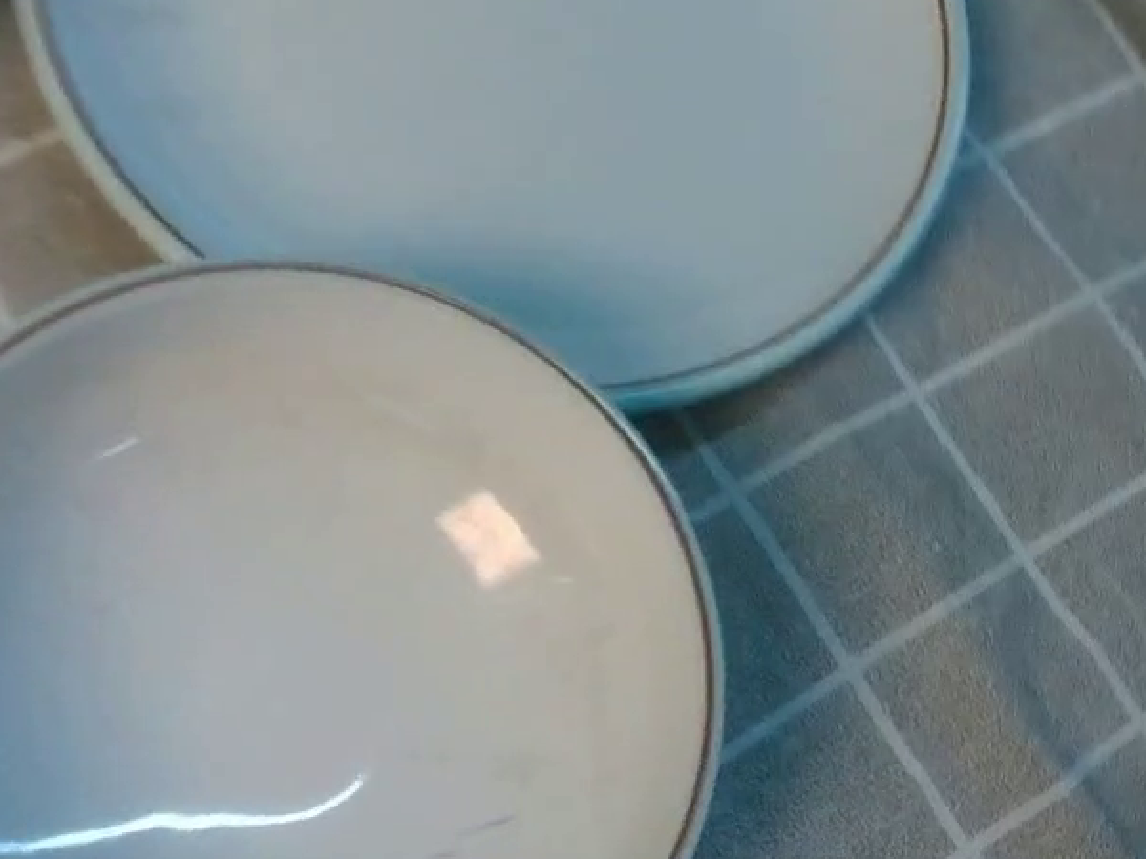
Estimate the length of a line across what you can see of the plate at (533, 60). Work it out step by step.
Physical size ≈ 17.6 cm
Edges: (56, 111), (963, 111)
Size in pixels = 963 - 56 = 907 px
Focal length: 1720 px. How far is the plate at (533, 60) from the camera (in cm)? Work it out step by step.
Depth = focal length × physical size / size in pixels = 1720 × 17.6 / 907 = 33.4 cm
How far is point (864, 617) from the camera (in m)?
0.330
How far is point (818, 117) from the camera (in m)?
0.353
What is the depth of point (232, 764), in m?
0.285
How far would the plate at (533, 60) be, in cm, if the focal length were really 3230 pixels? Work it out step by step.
Depth = focal length × physical size / size in pixels = 3230 × 17.6 / 907 = 62.7 cm
